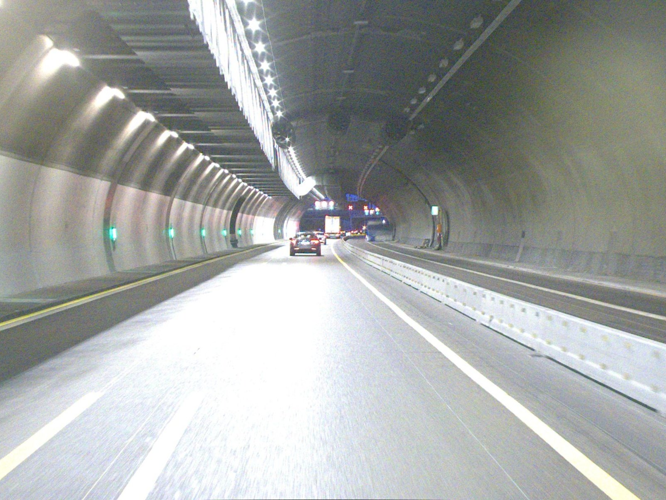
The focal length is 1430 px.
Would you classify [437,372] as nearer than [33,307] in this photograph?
Yes

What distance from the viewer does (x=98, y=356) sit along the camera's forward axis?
17217 mm

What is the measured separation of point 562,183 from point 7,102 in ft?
114

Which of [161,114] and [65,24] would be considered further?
[161,114]

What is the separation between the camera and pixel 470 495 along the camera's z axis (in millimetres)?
8383

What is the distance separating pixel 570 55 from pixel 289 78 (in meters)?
19.4

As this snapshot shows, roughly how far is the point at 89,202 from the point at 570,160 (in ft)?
68.2

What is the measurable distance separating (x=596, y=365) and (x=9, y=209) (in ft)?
60.8

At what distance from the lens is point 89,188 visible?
4012 cm

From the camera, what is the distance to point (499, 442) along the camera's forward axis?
10407mm

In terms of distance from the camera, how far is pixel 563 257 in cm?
5873

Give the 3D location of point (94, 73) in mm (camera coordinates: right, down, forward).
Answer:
(-5359, -3953, 32018)

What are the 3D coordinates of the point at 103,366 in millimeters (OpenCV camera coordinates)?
(-2612, 1312, 16240)

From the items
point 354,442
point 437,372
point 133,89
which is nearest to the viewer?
point 354,442

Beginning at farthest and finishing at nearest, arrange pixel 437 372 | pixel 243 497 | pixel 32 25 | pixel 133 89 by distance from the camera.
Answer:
pixel 133 89 → pixel 32 25 → pixel 437 372 → pixel 243 497

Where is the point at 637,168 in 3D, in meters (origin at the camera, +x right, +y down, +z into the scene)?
(9.41, -2.51, 44.16)

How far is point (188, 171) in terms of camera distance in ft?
208

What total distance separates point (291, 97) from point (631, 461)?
57027 mm

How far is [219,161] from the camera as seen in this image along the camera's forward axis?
2849 inches

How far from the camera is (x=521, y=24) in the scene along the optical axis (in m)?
40.1

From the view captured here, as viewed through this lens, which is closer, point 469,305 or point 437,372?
point 437,372

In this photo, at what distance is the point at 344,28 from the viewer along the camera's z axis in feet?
157

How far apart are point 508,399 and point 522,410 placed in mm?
745
